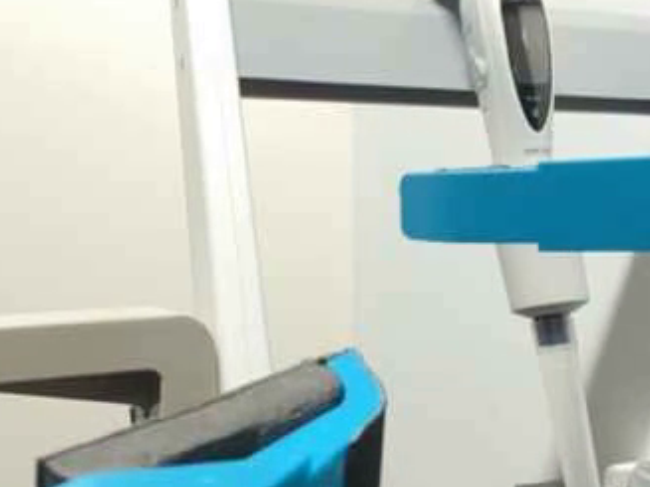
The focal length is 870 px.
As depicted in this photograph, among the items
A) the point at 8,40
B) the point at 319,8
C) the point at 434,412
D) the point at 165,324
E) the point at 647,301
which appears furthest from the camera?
the point at 8,40

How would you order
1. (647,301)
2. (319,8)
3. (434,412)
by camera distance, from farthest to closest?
(434,412) → (647,301) → (319,8)

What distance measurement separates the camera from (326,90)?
395 millimetres

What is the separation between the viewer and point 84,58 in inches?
33.85

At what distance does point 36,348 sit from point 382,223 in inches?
17.62

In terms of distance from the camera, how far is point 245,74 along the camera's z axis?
14.67 inches

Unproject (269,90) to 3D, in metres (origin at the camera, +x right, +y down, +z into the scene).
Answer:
(-0.025, -0.068, 0.383)

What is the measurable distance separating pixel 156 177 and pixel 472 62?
1.732 ft

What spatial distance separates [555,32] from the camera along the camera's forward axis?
448 millimetres

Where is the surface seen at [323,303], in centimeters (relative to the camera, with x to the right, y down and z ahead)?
(-0.3, 6.7, 97.6)

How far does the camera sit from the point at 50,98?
2.771ft

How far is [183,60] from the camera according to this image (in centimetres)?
36.7

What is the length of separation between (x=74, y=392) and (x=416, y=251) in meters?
0.408

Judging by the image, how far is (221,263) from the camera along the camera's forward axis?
0.335 m

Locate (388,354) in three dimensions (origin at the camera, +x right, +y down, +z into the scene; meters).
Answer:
(0.051, 0.090, 0.704)

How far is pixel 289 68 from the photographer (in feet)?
1.257

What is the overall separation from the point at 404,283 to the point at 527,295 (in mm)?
323

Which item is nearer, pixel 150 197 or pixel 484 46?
pixel 484 46

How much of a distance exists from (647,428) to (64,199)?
0.570 metres

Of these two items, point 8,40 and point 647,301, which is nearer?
point 647,301

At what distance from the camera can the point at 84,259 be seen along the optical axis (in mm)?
851

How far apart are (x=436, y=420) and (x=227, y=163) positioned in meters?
0.375

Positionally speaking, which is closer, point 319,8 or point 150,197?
point 319,8
